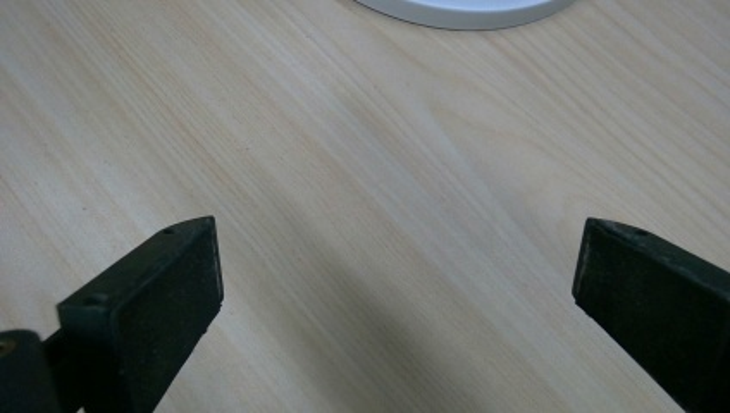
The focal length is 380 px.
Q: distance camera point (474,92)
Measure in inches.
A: 7.2 inches
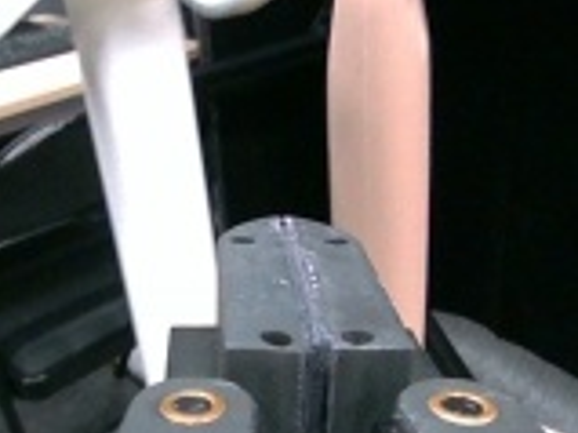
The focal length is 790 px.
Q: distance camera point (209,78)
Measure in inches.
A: 49.9 inches
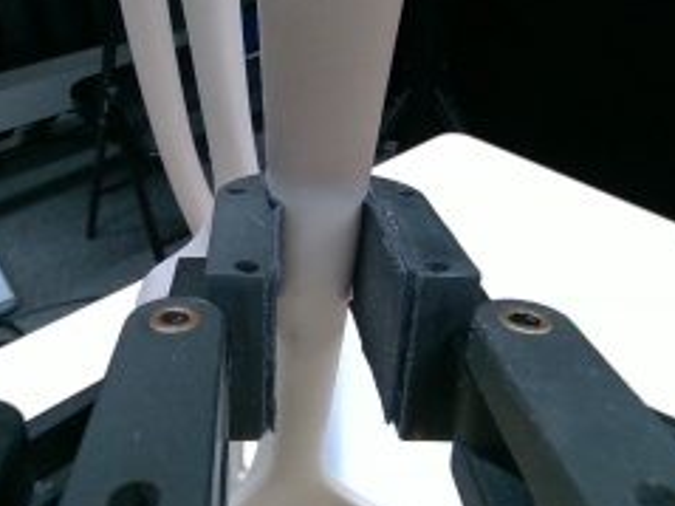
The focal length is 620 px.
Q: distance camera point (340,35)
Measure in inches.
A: 3.0 inches
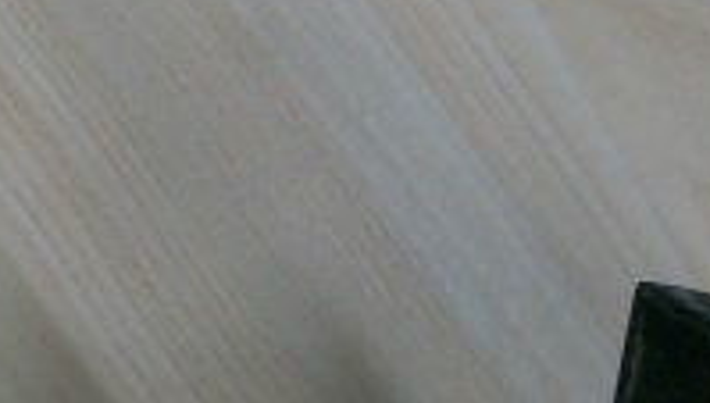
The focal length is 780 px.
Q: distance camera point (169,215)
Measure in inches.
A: 4.9 inches
